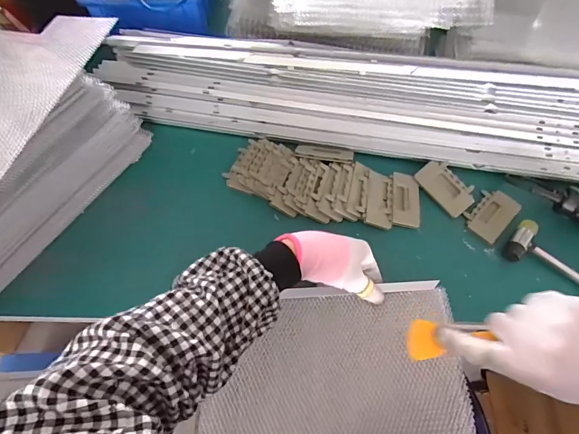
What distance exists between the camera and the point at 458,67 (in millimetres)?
538

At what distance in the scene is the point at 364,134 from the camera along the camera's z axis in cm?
56.7

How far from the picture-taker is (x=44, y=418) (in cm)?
23.1

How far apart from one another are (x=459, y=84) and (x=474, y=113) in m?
0.05

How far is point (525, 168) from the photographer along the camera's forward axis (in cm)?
51.2

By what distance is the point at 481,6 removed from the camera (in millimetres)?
436

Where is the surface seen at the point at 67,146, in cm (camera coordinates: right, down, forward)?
(-27.5, -8.9, 47.8)

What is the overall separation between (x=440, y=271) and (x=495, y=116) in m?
0.26

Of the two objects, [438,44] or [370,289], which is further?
[438,44]

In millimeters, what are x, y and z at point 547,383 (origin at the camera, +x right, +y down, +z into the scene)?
(204, 132, 268)

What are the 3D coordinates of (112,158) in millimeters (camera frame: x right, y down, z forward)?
(-251, -84, 543)

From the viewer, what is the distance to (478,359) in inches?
11.76

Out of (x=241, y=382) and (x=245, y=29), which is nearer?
(x=241, y=382)

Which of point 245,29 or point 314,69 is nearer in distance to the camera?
point 314,69

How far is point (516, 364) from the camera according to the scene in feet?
0.92

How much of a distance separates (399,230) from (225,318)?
11.49 inches

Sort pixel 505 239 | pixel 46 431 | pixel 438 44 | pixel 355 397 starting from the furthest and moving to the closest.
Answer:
1. pixel 438 44
2. pixel 505 239
3. pixel 355 397
4. pixel 46 431

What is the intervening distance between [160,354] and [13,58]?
42.9cm

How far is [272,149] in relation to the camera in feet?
1.78

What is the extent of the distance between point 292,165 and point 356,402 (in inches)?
12.56

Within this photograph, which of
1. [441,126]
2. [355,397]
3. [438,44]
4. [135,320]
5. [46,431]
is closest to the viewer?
[46,431]

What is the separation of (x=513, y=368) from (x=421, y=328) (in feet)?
0.28

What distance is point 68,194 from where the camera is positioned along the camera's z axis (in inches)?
20.01
